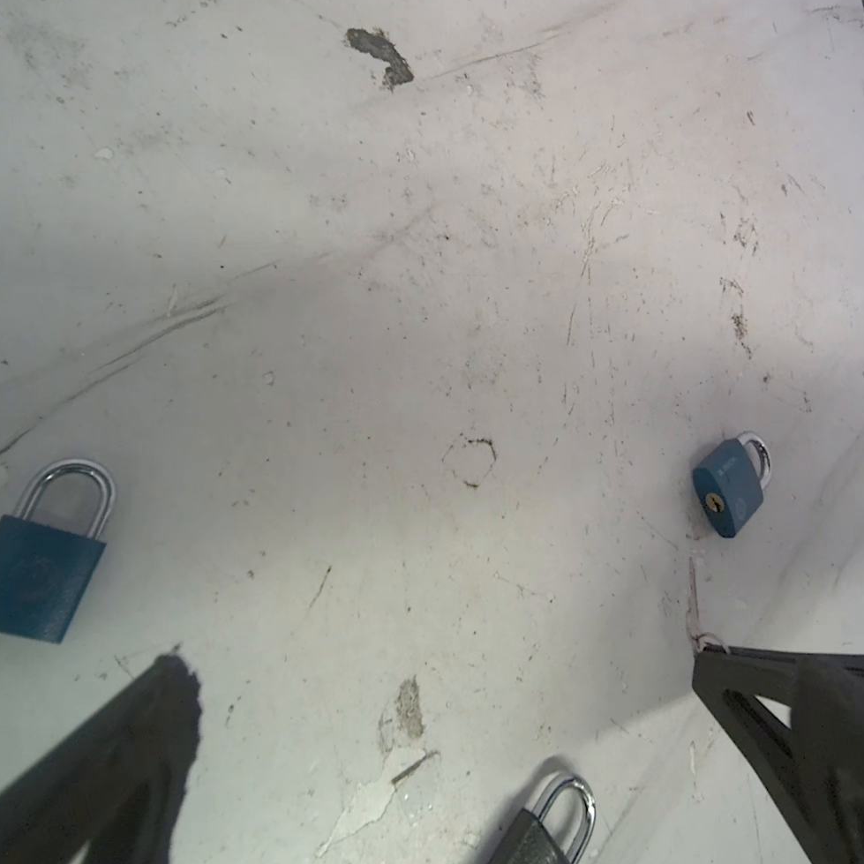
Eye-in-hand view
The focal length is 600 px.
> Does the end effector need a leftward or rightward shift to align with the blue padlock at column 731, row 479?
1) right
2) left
1) right
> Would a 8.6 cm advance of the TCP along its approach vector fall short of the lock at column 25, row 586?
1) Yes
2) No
2) No
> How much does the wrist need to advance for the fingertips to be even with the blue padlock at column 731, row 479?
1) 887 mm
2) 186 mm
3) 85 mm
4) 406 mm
2) 186 mm
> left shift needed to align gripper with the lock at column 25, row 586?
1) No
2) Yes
2) Yes
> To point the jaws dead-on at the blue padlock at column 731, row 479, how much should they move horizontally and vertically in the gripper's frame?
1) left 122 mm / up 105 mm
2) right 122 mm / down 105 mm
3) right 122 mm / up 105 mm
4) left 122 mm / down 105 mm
2) right 122 mm / down 105 mm
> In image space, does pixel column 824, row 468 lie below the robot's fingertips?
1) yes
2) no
2) no
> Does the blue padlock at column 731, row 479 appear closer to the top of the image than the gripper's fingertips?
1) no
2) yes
2) yes
